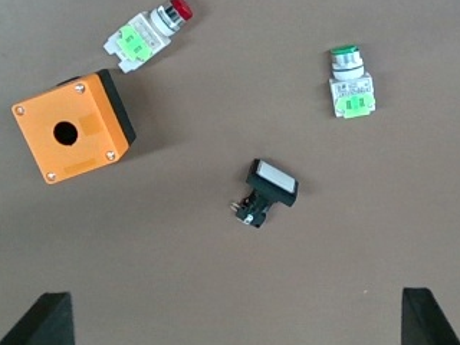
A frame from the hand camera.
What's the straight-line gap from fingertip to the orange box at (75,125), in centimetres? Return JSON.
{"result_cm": 35.1}
